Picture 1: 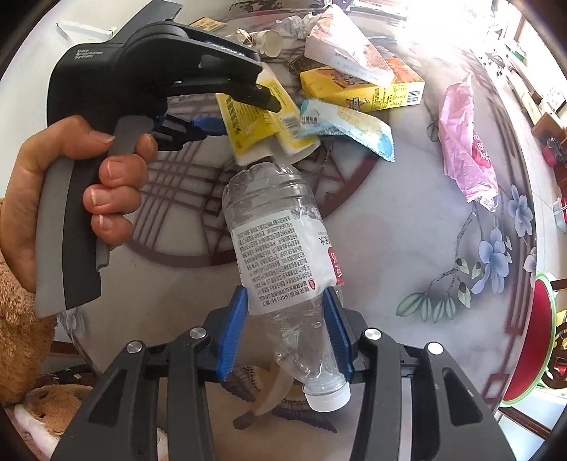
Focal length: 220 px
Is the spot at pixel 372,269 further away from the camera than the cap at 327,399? Yes.
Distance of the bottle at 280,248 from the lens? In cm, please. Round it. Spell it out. Thirteen centimetres.
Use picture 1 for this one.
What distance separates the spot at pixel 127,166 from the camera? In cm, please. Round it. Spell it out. Nine centimetres.
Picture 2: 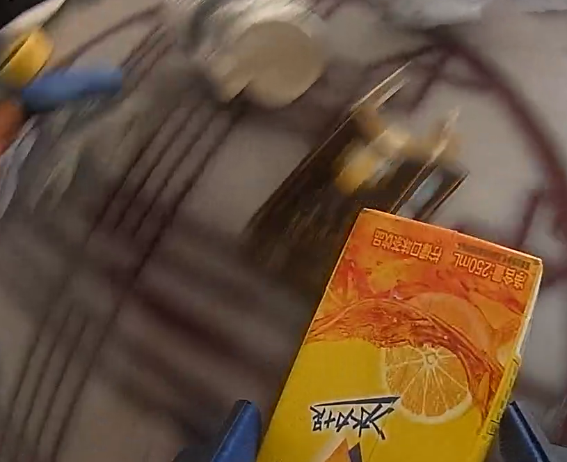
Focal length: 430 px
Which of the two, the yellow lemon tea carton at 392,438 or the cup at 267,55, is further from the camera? The cup.
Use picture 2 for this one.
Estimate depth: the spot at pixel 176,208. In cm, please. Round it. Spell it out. Twenty centimetres.
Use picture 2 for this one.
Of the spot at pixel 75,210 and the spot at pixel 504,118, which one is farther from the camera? The spot at pixel 75,210.
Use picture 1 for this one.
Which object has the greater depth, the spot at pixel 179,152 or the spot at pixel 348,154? The spot at pixel 179,152.
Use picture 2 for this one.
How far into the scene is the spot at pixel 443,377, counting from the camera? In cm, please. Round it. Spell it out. Nine centimetres.
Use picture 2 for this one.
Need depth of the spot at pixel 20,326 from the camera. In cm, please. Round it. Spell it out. Twenty-one centimetres.
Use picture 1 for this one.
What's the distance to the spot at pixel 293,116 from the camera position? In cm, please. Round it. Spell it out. Seventeen centimetres.
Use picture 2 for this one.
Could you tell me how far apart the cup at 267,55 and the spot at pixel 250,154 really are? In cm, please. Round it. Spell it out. Five centimetres.
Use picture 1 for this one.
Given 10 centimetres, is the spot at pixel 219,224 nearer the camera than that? No.
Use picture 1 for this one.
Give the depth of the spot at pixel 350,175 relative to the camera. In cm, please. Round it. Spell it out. Nineteen centimetres.
